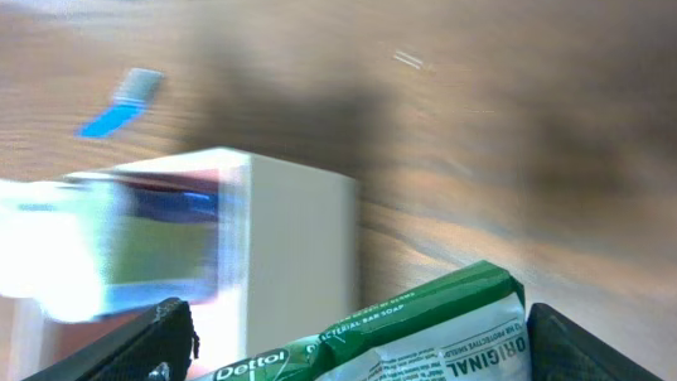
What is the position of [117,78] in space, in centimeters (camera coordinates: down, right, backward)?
(-11.4, -22.5, -42.1)

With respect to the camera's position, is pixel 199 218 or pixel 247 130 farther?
pixel 247 130

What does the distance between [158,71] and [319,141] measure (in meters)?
0.207

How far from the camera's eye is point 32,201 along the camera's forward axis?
0.769 feet

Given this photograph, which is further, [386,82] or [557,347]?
[386,82]

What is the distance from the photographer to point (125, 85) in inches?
16.22

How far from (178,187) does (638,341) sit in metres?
0.246

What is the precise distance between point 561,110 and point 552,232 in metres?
0.058

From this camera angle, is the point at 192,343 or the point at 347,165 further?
the point at 347,165

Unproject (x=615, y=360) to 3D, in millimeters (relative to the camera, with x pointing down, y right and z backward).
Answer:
(28, 45, -65)

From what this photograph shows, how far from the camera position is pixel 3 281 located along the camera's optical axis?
0.744ft

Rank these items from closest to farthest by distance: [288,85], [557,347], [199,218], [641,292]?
[557,347] < [641,292] < [199,218] < [288,85]

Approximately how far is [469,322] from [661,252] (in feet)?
0.445

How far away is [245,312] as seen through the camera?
17.0 cm

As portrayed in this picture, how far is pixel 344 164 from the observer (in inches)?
10.09

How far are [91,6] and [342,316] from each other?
18.38 inches

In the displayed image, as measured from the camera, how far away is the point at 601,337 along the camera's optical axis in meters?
0.173

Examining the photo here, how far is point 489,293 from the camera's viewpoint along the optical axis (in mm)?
82

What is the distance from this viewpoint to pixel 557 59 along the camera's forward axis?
193 mm

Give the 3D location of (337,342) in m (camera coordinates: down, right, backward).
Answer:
(0.030, 0.000, -0.081)

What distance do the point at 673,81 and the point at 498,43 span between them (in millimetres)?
79

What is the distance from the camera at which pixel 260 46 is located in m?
0.310

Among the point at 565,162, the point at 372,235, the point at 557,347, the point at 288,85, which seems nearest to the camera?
the point at 557,347
